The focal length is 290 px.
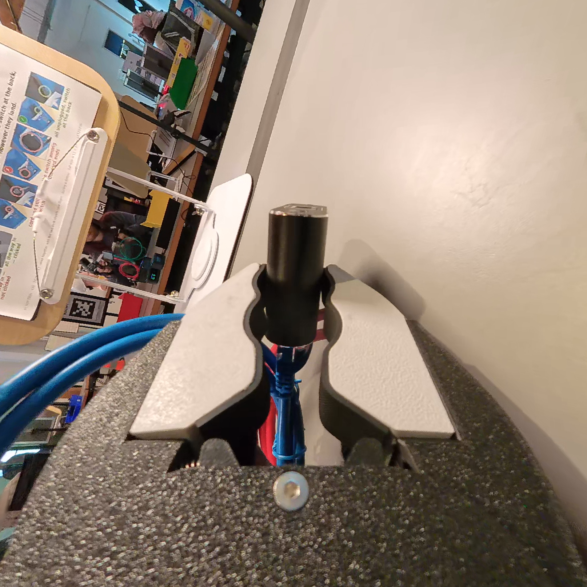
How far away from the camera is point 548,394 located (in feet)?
0.315

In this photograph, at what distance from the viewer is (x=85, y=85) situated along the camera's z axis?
0.338m

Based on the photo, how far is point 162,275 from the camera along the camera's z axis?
1.464m

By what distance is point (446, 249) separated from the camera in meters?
0.136

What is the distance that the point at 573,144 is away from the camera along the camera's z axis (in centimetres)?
10.6

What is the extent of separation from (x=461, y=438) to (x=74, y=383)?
0.348 ft

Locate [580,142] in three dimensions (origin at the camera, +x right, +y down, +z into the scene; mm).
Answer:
(104, -54, 105)

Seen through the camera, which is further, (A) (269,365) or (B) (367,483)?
(A) (269,365)

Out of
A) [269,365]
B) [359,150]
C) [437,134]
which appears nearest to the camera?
[269,365]

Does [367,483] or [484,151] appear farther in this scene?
[484,151]

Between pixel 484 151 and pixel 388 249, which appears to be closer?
pixel 484 151

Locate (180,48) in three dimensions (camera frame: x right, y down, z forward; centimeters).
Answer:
(-67.5, -147.3, 175.1)

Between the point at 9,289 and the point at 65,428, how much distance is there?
4.073 metres

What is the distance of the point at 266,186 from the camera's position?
315 millimetres

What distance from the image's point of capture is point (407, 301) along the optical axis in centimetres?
14.6

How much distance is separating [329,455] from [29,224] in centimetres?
40.8

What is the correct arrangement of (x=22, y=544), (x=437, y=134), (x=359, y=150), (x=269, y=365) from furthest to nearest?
(x=359, y=150) → (x=437, y=134) → (x=269, y=365) → (x=22, y=544)

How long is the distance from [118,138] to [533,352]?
1963mm

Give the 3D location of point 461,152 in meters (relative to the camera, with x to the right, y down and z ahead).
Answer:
(0.082, -0.068, 0.141)

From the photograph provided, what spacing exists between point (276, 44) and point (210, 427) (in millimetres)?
496

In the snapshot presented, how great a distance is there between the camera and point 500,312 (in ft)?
0.368

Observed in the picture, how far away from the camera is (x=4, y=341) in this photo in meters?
0.349

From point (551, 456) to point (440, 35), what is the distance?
215 mm
